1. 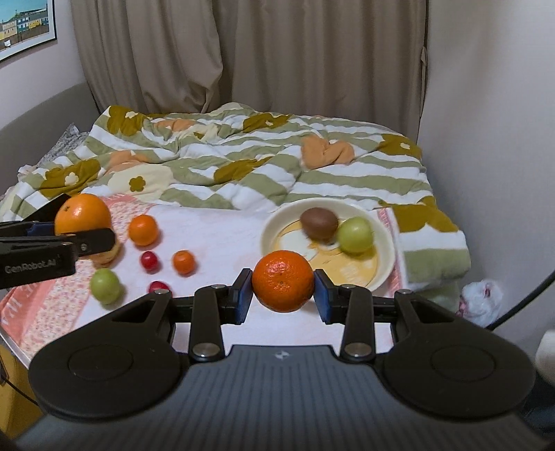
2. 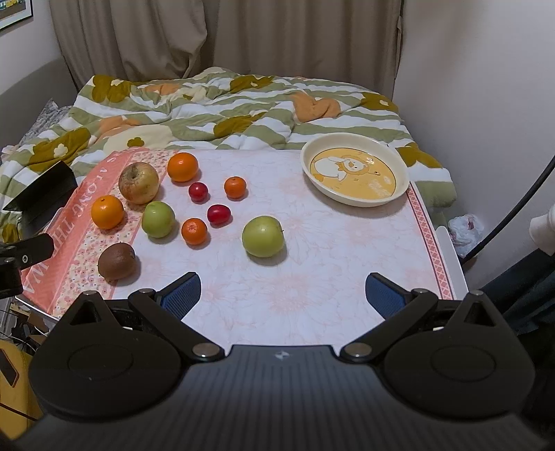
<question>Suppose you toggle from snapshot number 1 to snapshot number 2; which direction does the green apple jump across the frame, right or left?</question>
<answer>left</answer>
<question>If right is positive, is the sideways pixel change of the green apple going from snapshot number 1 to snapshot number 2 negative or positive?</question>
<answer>negative</answer>
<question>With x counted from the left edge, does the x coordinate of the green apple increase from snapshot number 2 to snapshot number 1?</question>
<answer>yes</answer>
